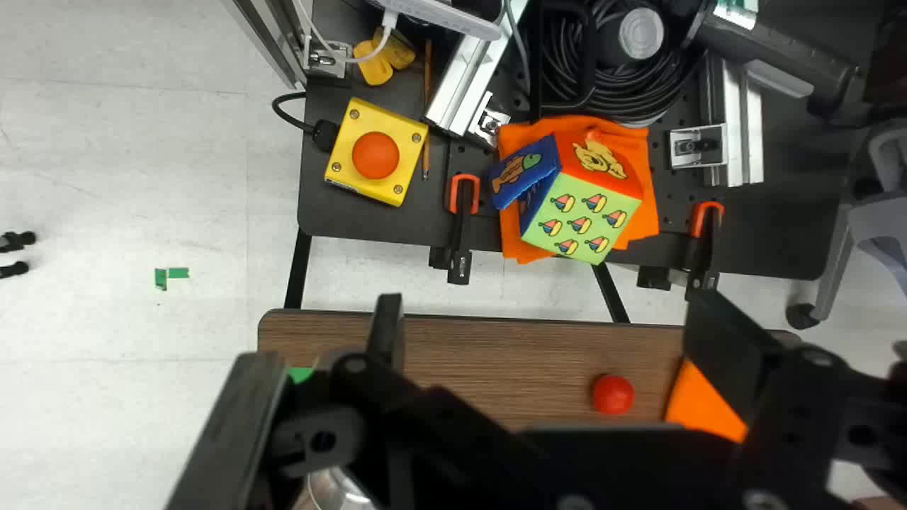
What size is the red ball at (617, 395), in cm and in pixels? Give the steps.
Actual span ≈ 4.4 cm
Endpoints: (592, 393), (632, 397)
Span in the image = sqrt((632 - 592)^2 + (397 - 393)^2) = 40 px
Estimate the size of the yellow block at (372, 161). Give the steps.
Actual span ≈ 7.0 cm
Endpoints: (361, 193), (390, 112)
Span in the image = sqrt((390 - 361)^2 + (193 - 112)^2) = 86 px
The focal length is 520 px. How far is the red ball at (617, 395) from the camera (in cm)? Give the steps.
Depth = focal length * actual span / span in the image = 520 * 4.4 / 40 = 57.2 cm
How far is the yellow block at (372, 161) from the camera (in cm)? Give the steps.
Depth = focal length * actual span / span in the image = 520 * 7.0 / 86 = 42.3 cm
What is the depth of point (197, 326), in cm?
122.5
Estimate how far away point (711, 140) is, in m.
0.437
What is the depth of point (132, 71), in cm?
111.8
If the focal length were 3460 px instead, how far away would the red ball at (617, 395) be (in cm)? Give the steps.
Depth = focal length * actual span / span in the image = 3460 * 4.4 / 40 = 380.6 cm
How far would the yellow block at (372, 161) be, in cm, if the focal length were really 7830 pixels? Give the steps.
Depth = focal length * actual span / span in the image = 7830 * 7.0 / 86 = 637.3 cm
